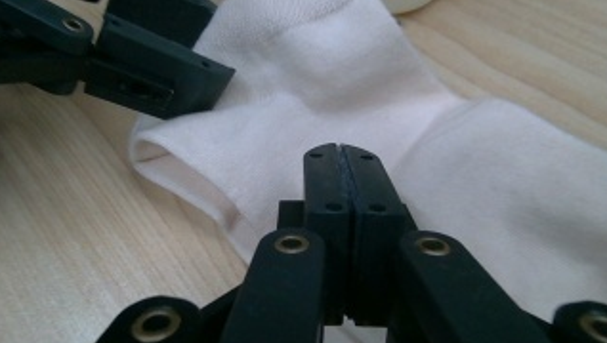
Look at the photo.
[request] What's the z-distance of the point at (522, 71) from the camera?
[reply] 15.1 cm
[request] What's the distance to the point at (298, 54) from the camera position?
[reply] 12.3 cm
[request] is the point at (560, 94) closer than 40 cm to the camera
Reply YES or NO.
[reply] YES
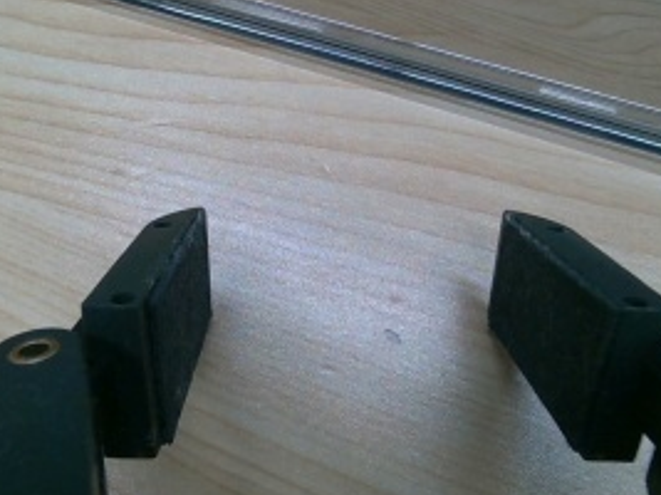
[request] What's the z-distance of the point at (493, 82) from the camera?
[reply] 13.3 cm
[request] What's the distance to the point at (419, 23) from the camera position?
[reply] 14.2 cm
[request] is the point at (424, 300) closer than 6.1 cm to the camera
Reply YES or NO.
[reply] NO
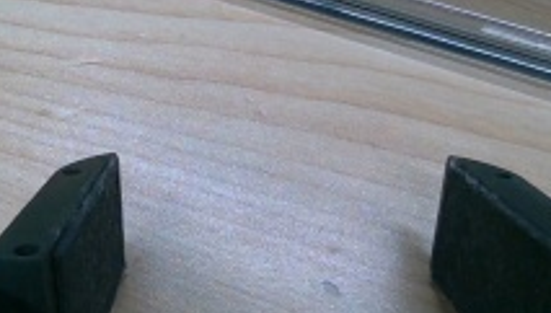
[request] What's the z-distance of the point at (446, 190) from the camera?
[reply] 9.1 cm
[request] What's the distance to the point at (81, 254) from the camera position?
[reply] 6.8 cm
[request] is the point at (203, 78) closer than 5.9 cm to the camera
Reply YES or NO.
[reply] NO
